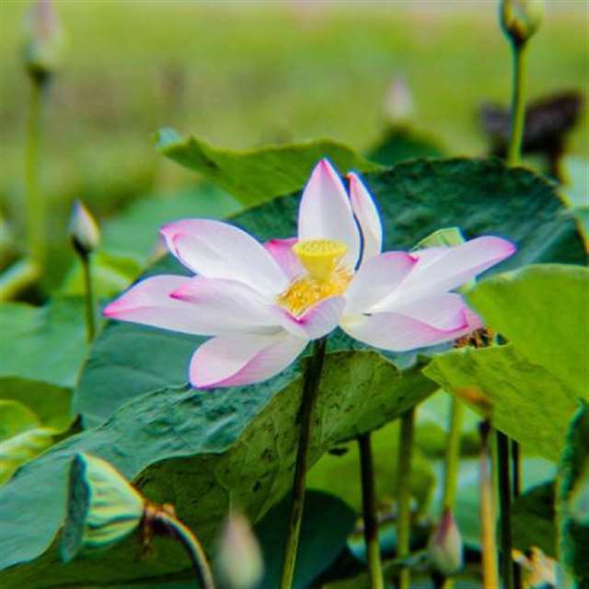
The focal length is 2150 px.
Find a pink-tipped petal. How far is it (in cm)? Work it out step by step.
Location: (447, 270)
Endpoints: (379, 305), (510, 242)
Size in the image = √((510 − 379)² + (305 − 242)²) = 145 px
Actual size ≈ 7.5 cm
Distance from the camera = focal length × actual size ÷ size in the image = 2150 × 7.5 ÷ 145 = 111.2 cm
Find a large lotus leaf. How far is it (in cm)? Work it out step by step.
Location: (403, 229)
Endpoints: (86, 365), (539, 178)
Size in the image = √((539 − 86)² + (365 − 178)²) = 490 px
Actual size ≈ 31.9 cm
Distance from the camera = focal length × actual size ÷ size in the image = 2150 × 31.9 ÷ 490 = 140.0 cm
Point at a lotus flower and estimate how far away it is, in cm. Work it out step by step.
Location: (306, 286)
Endpoints: (104, 311), (513, 250)
Size in the image = √((513 − 104)² + (311 − 250)²) = 414 px
Actual size ≈ 21.5 cm
Distance from the camera = focal length × actual size ÷ size in the image = 2150 × 21.5 ÷ 414 = 111.7 cm
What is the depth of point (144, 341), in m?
1.445
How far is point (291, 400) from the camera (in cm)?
114.2
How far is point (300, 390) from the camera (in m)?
1.139
